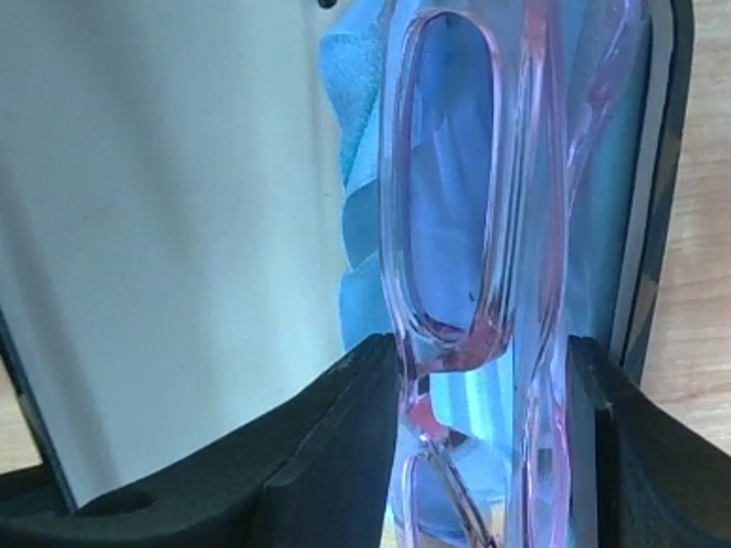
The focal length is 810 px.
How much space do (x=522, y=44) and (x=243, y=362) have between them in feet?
0.32

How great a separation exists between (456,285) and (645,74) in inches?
1.90

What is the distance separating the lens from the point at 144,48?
15.6 centimetres

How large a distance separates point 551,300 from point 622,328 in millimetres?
27

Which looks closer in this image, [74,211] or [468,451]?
[468,451]

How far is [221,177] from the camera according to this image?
16.5 centimetres

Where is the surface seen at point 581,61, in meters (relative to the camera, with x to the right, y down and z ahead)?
(0.035, -0.035, 0.127)

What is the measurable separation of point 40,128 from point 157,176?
0.02m

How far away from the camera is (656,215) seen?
5.85 inches

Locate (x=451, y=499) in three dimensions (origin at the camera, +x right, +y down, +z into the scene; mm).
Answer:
(17, 42, 152)

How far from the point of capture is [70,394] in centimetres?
19.3

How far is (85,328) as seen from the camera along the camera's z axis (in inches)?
7.34

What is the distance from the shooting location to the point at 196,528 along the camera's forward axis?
0.210 ft

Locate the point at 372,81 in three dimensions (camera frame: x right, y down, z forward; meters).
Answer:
(0.002, -0.032, 0.136)

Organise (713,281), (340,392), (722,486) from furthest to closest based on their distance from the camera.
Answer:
(713,281), (340,392), (722,486)

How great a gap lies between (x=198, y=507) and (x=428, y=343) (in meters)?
0.07

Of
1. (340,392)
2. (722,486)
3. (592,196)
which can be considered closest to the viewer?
(722,486)

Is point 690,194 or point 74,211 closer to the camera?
point 690,194

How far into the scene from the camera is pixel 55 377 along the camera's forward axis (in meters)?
0.19

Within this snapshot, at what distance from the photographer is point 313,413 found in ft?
0.35

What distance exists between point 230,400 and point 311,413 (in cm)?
8.7

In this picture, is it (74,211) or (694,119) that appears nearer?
(694,119)

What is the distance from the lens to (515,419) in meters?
0.14
